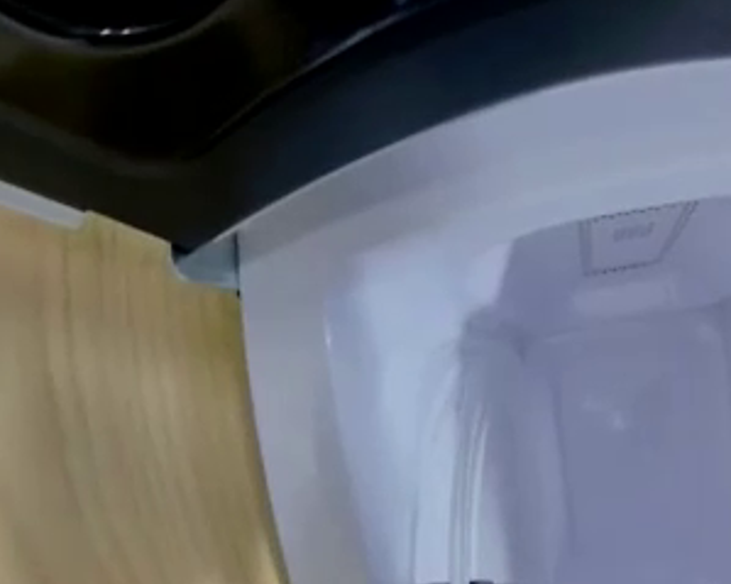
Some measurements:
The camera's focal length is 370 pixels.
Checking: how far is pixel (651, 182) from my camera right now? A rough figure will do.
About 6 cm
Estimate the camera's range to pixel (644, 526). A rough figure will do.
About 21 cm
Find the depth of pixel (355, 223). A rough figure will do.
About 9 cm
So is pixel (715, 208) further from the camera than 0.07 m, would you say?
Yep
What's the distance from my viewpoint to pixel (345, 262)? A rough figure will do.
About 9 cm
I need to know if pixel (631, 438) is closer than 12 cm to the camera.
Nope
